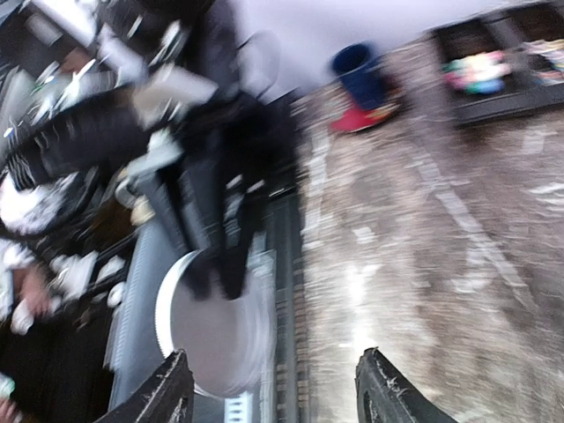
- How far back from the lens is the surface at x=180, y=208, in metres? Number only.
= 0.157
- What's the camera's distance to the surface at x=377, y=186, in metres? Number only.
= 0.388
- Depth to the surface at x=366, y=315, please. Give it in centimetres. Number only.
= 30.7
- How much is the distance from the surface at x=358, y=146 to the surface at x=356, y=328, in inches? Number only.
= 10.7
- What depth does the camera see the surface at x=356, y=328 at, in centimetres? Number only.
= 30.6
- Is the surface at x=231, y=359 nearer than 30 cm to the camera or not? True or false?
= true
